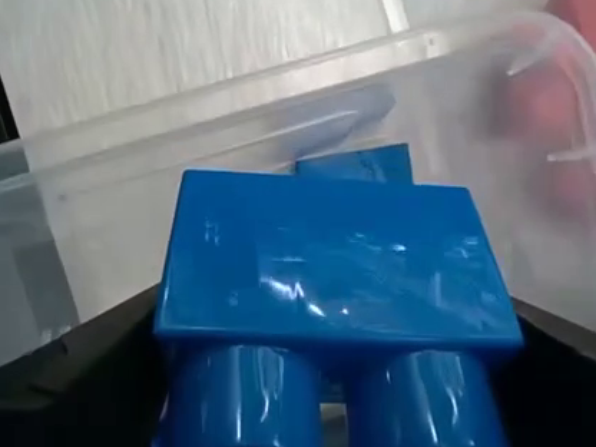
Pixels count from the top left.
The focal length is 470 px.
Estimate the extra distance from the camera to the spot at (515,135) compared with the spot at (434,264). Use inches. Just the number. 8.3
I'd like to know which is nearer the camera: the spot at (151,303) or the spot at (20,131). spot at (151,303)
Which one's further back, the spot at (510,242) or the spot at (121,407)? spot at (510,242)
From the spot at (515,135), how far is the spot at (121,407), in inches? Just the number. 11.5
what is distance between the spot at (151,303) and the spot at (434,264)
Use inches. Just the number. 2.1
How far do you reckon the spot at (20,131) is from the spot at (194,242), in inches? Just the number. 9.8
